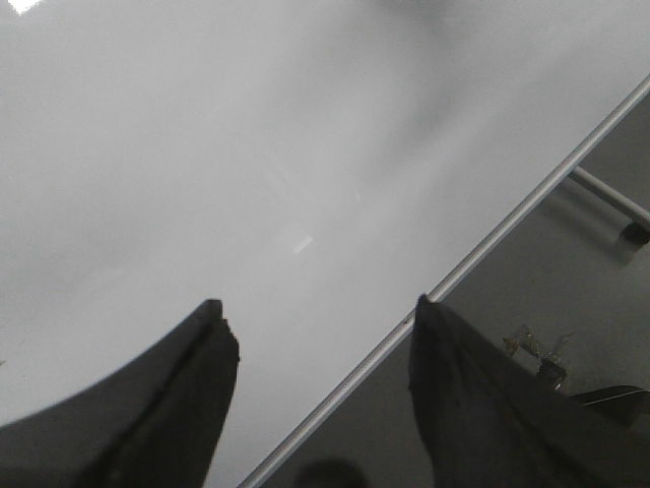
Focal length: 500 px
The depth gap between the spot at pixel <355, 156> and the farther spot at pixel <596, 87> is 115 mm.
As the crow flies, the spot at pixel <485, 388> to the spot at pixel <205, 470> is 59 mm.
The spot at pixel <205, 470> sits 102 mm from the camera.
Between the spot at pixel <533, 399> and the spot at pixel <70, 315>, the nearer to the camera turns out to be the spot at pixel <533, 399>.
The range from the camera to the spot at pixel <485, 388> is 86 mm.
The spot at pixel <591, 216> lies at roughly 1222 mm from the camera.
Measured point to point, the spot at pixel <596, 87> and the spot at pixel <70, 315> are 493 mm apart.
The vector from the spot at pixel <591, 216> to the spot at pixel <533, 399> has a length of 1297 mm.
